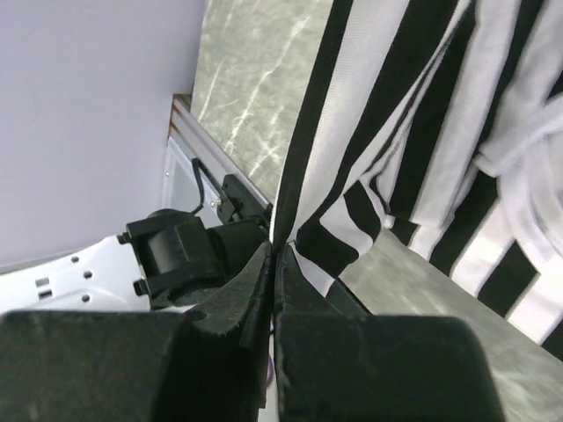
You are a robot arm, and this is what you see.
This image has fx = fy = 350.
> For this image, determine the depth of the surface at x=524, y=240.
Roughly 19.1 cm.
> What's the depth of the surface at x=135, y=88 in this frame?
About 50.1 cm.
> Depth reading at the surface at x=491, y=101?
Roughly 19.3 cm from the viewpoint.
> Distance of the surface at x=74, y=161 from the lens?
51.8 cm, roughly.
